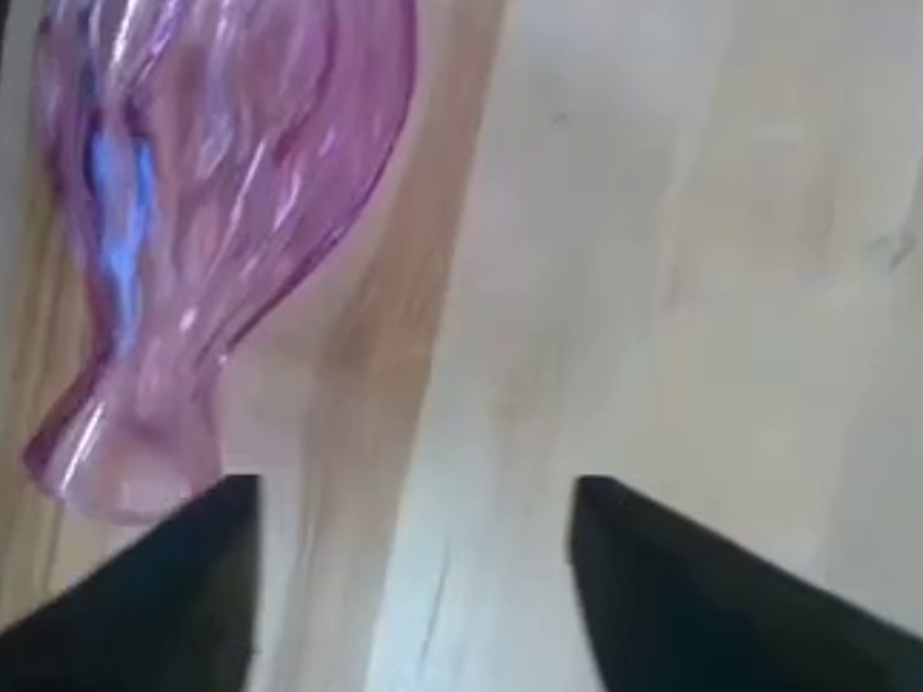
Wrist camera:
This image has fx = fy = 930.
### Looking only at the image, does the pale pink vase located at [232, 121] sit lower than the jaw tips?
no

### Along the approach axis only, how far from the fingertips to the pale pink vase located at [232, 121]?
3.7 centimetres

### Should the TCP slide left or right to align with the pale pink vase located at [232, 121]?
left

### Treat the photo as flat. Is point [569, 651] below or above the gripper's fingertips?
below

